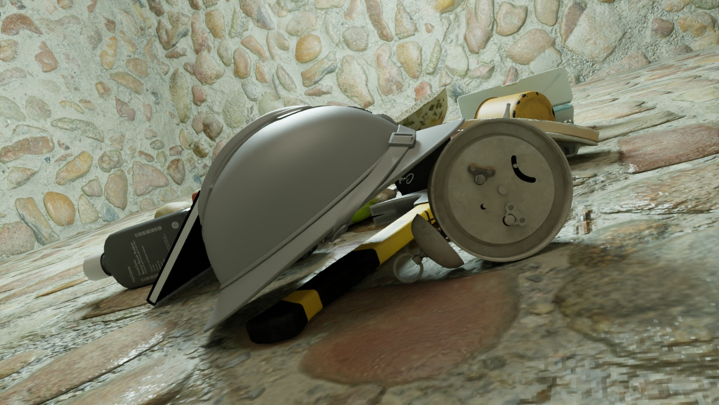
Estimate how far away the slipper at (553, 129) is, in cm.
75.3
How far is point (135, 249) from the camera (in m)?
0.69
